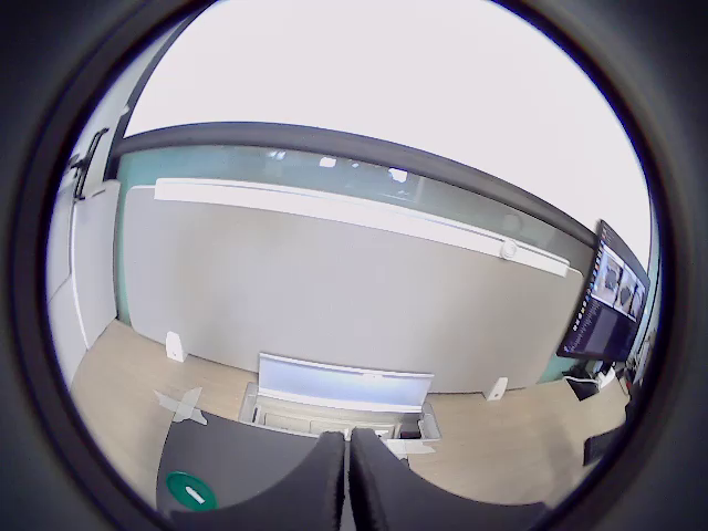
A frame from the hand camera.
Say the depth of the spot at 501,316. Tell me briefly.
52.0 cm, roughly.
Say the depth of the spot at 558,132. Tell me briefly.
39.7 cm, roughly.
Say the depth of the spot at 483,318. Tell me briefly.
51.7 cm, roughly.
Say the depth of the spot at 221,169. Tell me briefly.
42.5 cm, roughly.
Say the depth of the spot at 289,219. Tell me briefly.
43.5 cm, roughly.
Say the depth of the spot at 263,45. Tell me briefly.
32.4 cm, roughly.
